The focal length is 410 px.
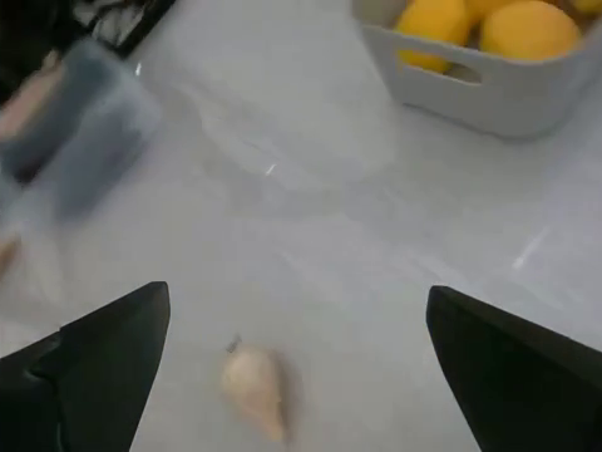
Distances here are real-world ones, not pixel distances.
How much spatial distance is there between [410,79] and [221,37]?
0.250 m

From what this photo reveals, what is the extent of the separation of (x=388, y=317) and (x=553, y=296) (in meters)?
0.089

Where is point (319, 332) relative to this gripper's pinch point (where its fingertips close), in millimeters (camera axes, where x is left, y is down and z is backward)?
(-11, 52, -164)

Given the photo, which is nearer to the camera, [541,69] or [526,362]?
[526,362]

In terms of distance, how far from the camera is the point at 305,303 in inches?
11.22

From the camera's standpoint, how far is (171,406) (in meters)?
0.292

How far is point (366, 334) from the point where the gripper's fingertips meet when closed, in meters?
0.165

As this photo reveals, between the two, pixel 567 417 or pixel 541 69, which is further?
pixel 541 69

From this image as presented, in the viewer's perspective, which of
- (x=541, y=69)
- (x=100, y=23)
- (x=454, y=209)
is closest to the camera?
(x=541, y=69)

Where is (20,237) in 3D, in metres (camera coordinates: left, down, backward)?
(0.324, 0.014, -0.441)

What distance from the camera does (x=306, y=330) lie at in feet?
0.908

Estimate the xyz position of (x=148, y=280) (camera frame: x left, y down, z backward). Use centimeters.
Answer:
(13.4, 4.8, -34.6)

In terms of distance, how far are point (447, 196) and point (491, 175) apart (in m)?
0.029

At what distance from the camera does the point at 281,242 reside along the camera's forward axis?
311mm

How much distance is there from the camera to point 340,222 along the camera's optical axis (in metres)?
0.299

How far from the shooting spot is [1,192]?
398 millimetres

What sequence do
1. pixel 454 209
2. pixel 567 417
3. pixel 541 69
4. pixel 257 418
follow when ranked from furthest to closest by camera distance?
pixel 454 209 → pixel 257 418 → pixel 541 69 → pixel 567 417

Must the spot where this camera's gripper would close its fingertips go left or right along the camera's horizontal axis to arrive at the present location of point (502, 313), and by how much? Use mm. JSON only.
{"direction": "right", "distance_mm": 43}

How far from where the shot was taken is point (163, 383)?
301 mm

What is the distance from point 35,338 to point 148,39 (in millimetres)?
369

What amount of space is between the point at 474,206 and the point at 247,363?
0.567ft

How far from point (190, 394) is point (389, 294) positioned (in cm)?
16.0

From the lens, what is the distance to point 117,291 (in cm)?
35.5

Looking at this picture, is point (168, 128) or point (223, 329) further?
point (168, 128)

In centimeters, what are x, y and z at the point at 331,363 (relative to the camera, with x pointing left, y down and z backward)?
(-1.9, 8.8, -26.3)

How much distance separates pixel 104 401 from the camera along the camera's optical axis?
6.9 centimetres

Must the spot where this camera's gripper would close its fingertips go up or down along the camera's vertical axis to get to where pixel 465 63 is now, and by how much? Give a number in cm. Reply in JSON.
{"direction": "up", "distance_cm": 10.6}
